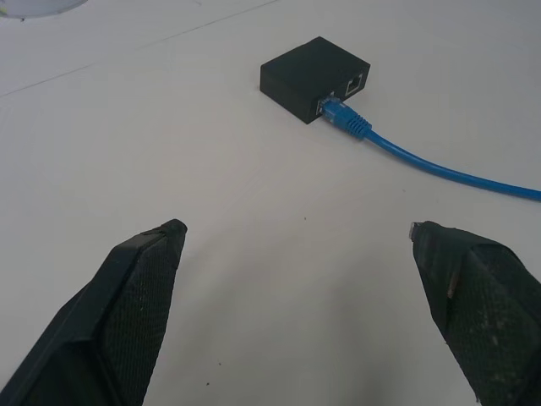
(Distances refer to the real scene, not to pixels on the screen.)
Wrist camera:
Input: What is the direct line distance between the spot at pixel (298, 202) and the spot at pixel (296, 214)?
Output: 0.8 cm.
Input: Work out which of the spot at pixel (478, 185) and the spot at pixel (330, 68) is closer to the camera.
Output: The spot at pixel (478, 185).
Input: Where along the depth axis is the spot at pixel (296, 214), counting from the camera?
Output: 16.3 cm.
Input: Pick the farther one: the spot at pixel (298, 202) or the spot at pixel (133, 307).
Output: The spot at pixel (298, 202).
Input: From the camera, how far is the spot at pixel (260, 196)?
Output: 16.9 cm.
